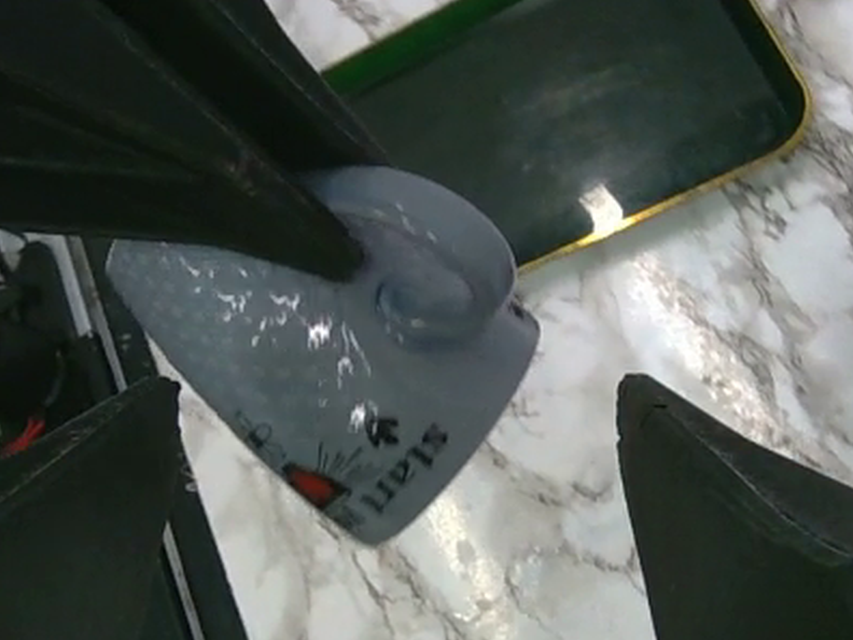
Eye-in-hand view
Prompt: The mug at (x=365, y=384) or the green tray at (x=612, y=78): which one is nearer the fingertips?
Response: mug

